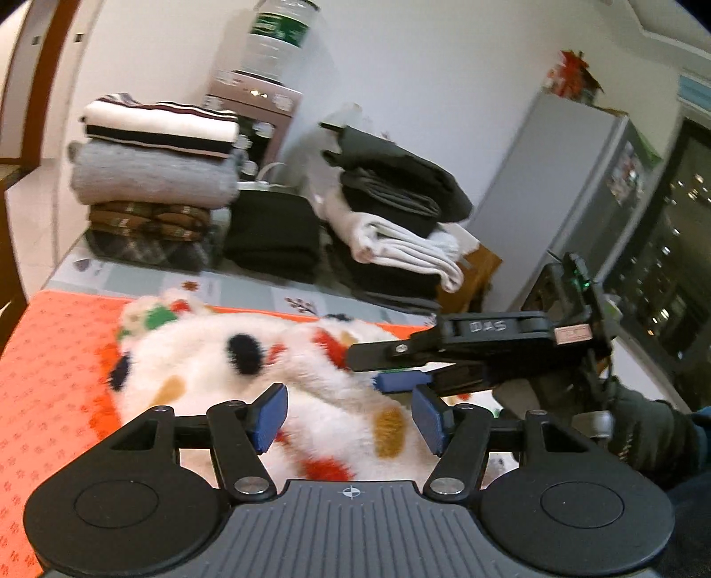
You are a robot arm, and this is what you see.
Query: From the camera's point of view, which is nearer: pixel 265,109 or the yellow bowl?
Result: no yellow bowl in this image
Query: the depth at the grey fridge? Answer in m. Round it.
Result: 1.11
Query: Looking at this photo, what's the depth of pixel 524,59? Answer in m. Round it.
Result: 1.07
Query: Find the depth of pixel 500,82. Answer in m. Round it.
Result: 1.13
